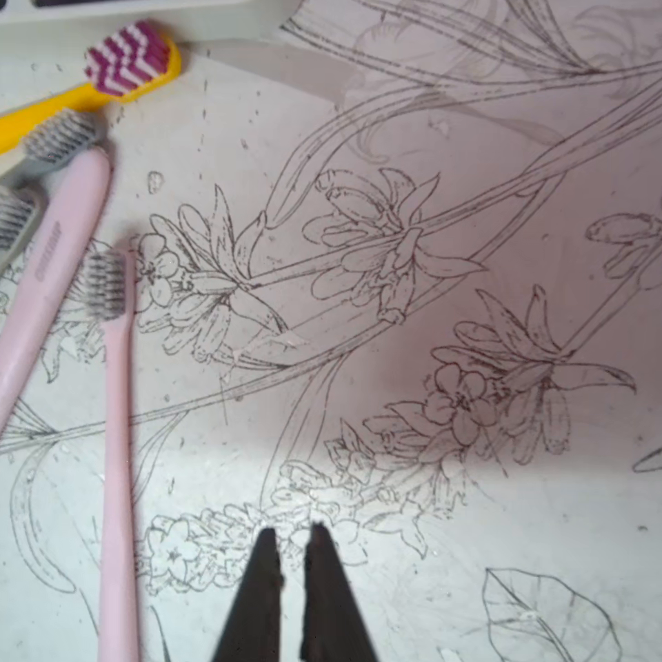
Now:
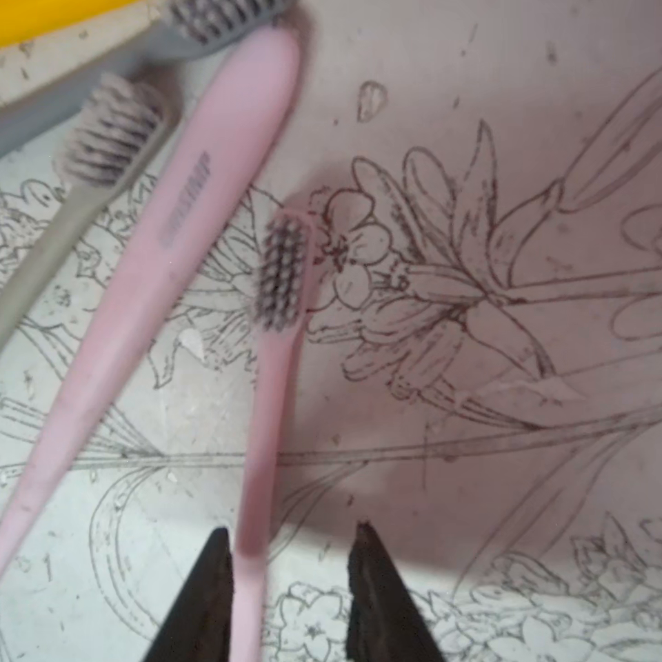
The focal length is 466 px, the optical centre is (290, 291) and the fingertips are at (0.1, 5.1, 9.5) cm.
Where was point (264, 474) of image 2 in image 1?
[118, 428]
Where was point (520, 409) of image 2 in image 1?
[273, 355]
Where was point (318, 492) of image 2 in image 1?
[161, 440]
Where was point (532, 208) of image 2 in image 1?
[253, 229]
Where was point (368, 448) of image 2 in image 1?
[187, 401]
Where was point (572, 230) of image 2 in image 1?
[276, 238]
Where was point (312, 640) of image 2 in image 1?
[173, 564]
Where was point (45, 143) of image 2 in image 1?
out of view
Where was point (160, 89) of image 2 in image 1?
[35, 190]
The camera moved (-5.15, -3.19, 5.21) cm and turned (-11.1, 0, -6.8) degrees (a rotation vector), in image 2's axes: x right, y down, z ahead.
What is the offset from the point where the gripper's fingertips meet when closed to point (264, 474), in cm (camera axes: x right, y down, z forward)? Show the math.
In image 1: (118, 428)
Lens distortion: small
With the camera's turn undone = (118, 428) rotated by (11.1, 0, 6.8) degrees = (114, 314)
Parallax in y = 314 - 474 = -160 px
Pixels from centre = 314 - 291 = 23 px
Depth = (focal length * move down - pixels from centre * move ahead) / parallax = (466 * (-3.19) - 23 * 5.21) / (-160) = (-1486.54 - 119.83) / (-160) = -1606.37 / (-160) = 10.0 cm
Right of the camera ≈ -0.5 cm
Down from the camera ≈ 3.7 cm
From the fingertips = (right, down, depth) - fingertips = (-0.5, 3.7, 10.0) - (0.1, 5.1, 9.5) = (-0.6, -1.4, 0.5) cm
Between the fingers? maybe
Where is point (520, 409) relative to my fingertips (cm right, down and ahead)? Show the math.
In image 1: (273, 355)
Lens distortion: small
With the camera's turn undone = (273, 355) rotated by (11.1, 0, 6.8) degrees = (271, 262)
Parallax in x = 271 - 520 = -249 px
Pixels from centre = 271 - 290 = -19 px
Depth = (focal length * move right - pixels from centre * move ahead) / parallax = (466 * (-5.15) - (-19) * 5.21) / (-249) = (-2399.9 - (-98.99)) / (-249) = -2300.91 / (-249) = 9.2 cm
Right of the camera = (x - centre x) * depth / focal length = (520 - 290) * 9.2 / 466 = 4.5 cm
Down from the camera = (y - centre y) * depth / focal length = (409 - 291) * 9.2 / 466 = 2.3 cm
From the fingertips = (right, down, depth) - fingertips = (4.5, 2.3, 9.2) - (0.1, 5.1, 9.5) = (4.4, -2.8, -0.3) cm
Between the fingers? no
